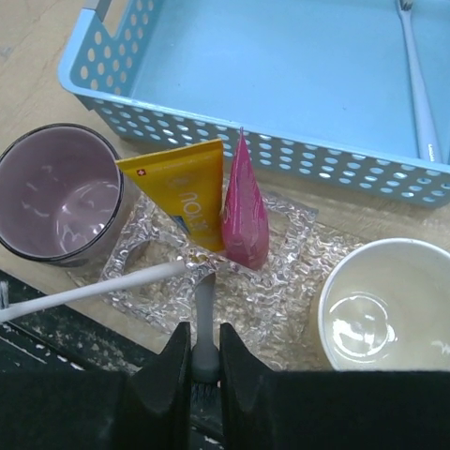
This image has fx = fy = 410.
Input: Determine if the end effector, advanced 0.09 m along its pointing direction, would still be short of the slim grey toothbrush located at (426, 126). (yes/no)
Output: yes
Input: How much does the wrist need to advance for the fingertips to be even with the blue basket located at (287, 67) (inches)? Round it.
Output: 10
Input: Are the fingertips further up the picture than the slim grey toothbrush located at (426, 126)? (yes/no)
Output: no
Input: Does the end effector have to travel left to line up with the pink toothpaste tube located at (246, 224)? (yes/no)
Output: no
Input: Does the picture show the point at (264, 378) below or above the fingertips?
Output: below
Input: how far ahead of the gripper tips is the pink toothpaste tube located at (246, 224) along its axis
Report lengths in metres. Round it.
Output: 0.04
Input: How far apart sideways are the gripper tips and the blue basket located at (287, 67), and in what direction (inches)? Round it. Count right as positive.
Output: 3
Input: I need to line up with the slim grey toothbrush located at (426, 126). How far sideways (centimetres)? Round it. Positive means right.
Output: 17
